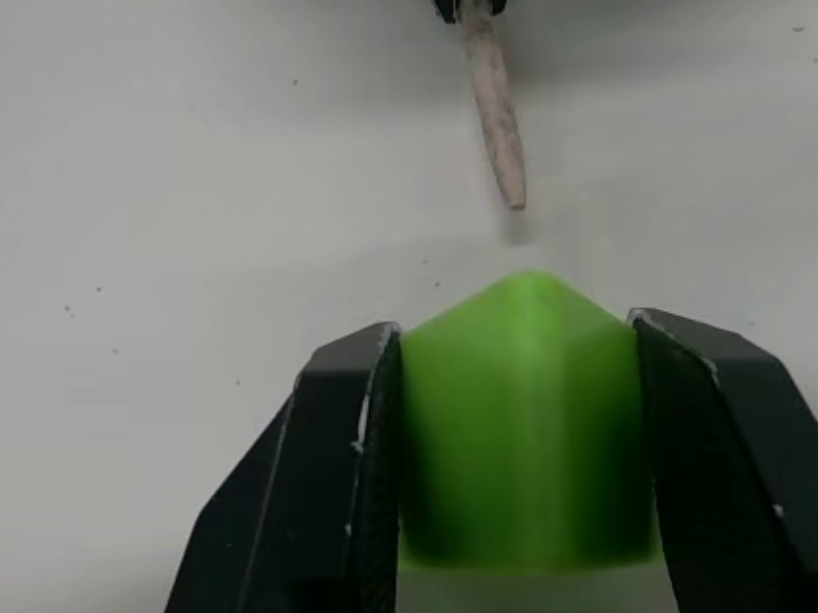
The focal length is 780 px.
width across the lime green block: 2.7 centimetres
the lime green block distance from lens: 7.8 centimetres
